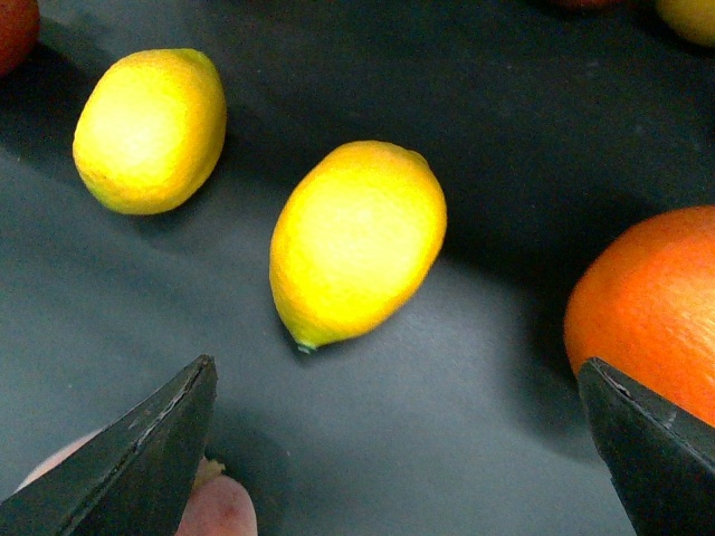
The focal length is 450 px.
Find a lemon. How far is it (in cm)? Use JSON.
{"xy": [358, 239], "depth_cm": 15.2}
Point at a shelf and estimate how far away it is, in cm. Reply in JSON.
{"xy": [503, 101], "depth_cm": 24.0}
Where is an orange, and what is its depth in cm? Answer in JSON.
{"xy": [648, 314], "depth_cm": 13.5}
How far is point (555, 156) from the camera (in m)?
0.229
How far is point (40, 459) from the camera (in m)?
0.183
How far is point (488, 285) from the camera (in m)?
0.209
